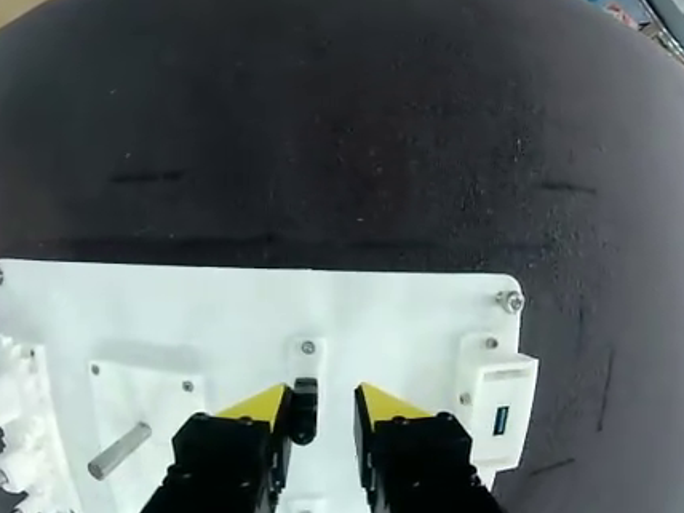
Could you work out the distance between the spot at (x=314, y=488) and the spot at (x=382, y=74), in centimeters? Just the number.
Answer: 19.6
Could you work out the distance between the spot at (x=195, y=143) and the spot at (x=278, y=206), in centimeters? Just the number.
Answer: 5.1
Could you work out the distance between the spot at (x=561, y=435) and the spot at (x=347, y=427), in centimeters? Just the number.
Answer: 12.6
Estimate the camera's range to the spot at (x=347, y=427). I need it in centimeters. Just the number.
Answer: 12.9
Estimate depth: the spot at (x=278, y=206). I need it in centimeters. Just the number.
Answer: 14.0
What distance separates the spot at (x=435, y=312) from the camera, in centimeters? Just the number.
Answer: 13.3
